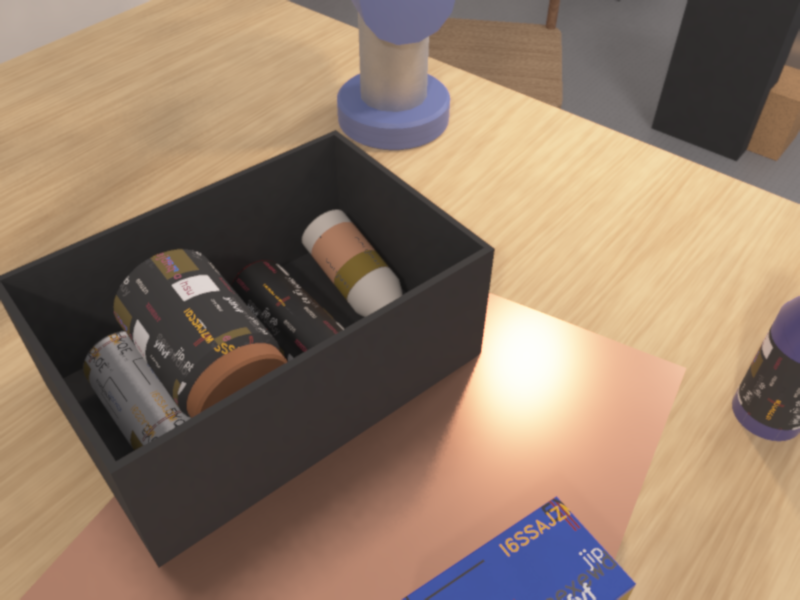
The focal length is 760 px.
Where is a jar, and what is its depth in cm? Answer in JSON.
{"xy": [193, 330], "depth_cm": 49.9}
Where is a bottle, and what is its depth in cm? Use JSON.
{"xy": [351, 263], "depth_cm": 63.6}
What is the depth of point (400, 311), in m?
0.522
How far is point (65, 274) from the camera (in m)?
0.563
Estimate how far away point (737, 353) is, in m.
0.645
